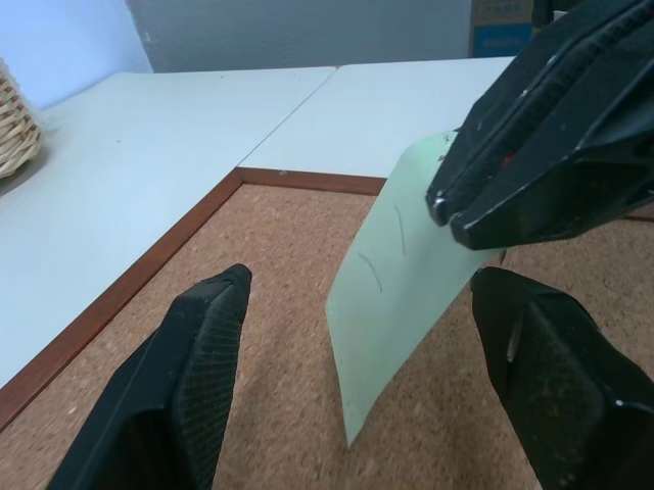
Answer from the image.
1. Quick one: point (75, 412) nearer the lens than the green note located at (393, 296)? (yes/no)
no
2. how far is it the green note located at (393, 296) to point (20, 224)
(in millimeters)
315 millimeters
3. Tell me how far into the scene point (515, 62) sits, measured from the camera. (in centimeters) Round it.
7 centimeters
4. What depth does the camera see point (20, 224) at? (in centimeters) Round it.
30 centimeters
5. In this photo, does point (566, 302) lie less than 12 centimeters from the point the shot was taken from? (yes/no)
yes
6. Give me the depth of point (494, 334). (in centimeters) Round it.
9 centimeters
